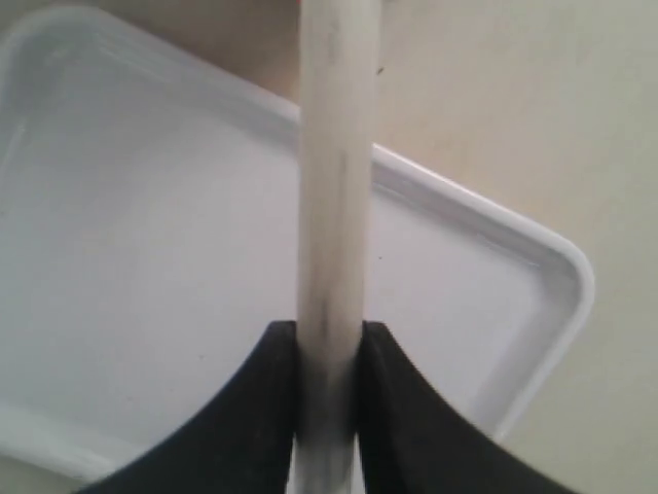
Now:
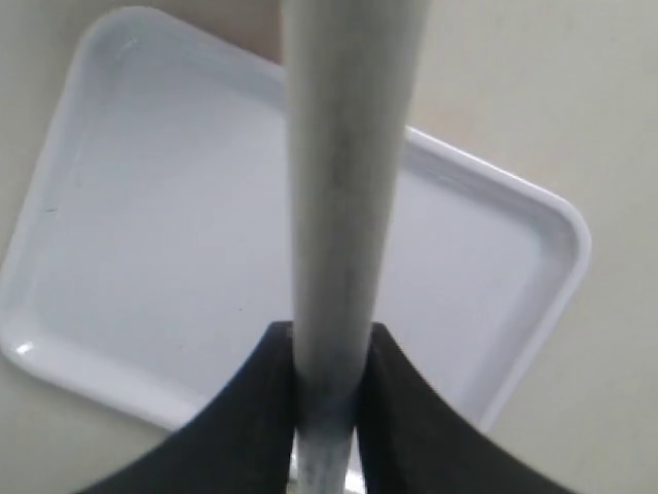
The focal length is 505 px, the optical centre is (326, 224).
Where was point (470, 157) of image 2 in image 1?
[470, 194]
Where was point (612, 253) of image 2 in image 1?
[611, 295]
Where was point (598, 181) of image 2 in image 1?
[603, 220]
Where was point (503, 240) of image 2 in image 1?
[499, 282]
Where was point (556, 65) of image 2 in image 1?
[567, 93]
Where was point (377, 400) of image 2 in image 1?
on the gripper
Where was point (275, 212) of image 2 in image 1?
[246, 250]
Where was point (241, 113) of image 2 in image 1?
[206, 136]
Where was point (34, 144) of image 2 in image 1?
out of view
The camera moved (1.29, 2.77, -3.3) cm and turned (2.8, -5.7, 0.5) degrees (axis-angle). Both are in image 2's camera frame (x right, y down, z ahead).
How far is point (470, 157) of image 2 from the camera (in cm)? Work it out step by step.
Match in image 1: (470, 194)
Lens distortion: small
Without the rotation = (470, 194) rotated by (-2.8, 5.7, -0.5) degrees = (526, 217)
Shift in y = 217 - 157 = 60 px
Pixels from centre = 217 - 224 = -7 px
Depth = (focal length * move down - pixels from centre * move ahead) / shift = (505 * 2.77 - (-7) * (-3.3)) / 60 = (1398.85 - 23.1) / 60 = 1375.75 / 60 = 22.9 cm
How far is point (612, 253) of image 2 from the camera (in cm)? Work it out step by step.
Match in image 1: (611, 295)
Lens distortion: small
Without the rotation = (611, 295) rotated by (-2.8, 5.7, -0.5) degrees = (685, 323)
Shift in x = 685 - 612 = 73 px
Pixels from centre = 685 - 326 = 359 px
Depth = (focal length * move right - pixels from centre * move ahead) / shift = (505 * 1.29 - 359 * (-3.3)) / 73 = (651.45 - (-1184.7)) / 73 = 1836.15 / 73 = 25.2 cm
